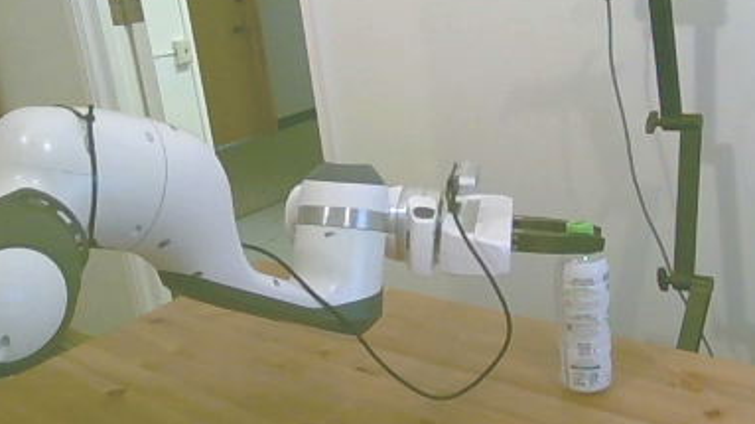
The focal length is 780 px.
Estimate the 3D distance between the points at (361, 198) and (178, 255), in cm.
20.1
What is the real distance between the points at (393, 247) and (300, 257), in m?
0.122
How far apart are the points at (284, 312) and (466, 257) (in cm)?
19.2
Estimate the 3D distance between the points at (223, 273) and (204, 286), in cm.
2.1
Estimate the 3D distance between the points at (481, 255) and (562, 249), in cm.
11.2
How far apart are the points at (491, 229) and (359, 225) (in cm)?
14.6
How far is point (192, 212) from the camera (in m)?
0.650
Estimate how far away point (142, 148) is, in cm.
62.1
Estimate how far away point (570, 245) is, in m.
0.840
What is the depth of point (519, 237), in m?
0.836
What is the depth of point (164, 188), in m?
0.628
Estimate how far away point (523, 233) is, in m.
0.836
